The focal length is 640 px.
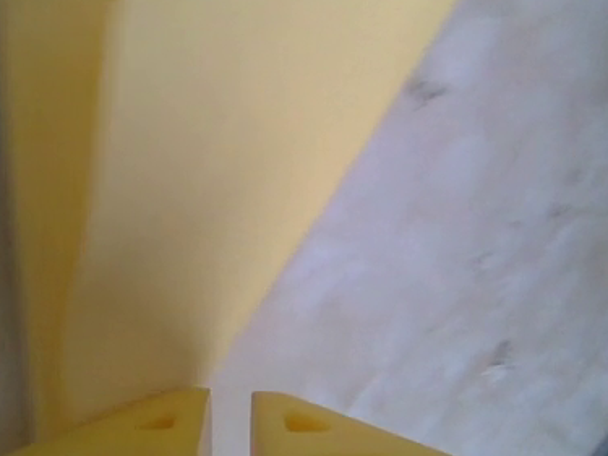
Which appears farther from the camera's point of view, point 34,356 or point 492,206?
point 492,206

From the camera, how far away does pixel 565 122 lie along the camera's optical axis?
6.77 inches

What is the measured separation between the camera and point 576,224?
0.646 feet

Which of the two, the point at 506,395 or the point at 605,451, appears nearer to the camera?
the point at 506,395

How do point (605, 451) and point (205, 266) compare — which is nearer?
point (205, 266)

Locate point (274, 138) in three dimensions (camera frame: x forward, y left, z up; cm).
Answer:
(10.2, 0.5, 1.4)

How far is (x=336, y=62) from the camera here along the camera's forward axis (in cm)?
10.6

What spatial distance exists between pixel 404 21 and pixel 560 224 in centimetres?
9.9

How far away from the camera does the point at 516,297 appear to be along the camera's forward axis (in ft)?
0.60

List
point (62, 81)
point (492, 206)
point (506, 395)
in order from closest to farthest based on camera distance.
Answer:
point (62, 81)
point (492, 206)
point (506, 395)

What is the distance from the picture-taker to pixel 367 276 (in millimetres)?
131

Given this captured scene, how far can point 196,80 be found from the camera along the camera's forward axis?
3.46 inches

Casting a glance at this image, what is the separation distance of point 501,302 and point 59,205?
0.433ft

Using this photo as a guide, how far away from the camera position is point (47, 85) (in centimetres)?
7.3

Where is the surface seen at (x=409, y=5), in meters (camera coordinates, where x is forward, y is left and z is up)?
(0.115, -0.019, 0.040)

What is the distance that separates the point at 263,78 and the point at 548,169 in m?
0.10

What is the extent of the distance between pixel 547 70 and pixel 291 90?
3.29 inches

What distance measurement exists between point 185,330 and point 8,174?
1.56 inches

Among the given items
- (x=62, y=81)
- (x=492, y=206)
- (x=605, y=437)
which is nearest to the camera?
(x=62, y=81)

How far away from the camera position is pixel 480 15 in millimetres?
131

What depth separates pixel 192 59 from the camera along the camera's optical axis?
86mm

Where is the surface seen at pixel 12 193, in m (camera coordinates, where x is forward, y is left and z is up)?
(0.074, 0.036, 0.004)
